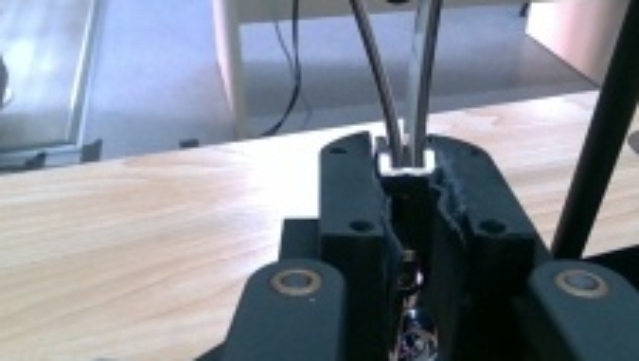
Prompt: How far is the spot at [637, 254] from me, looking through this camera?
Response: 11 in

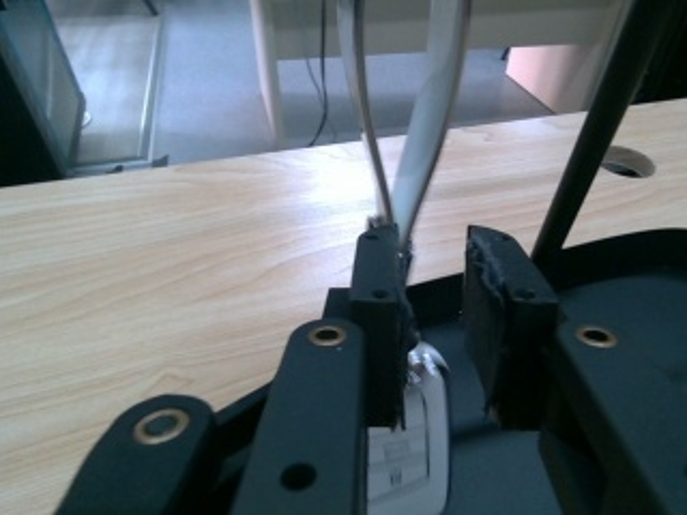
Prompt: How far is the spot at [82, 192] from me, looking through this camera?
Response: 13 in

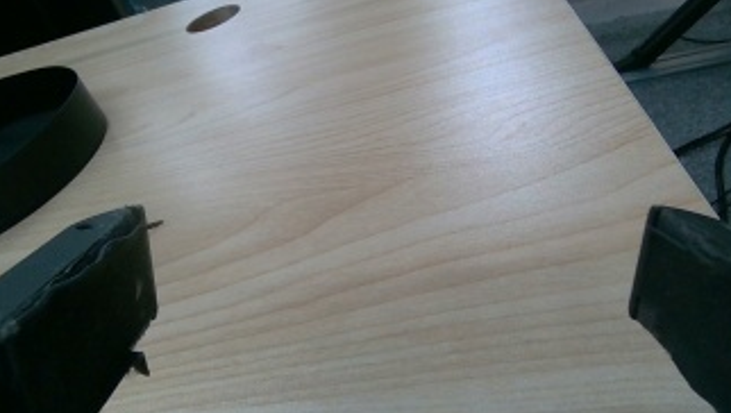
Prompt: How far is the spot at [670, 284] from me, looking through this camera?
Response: 3 in

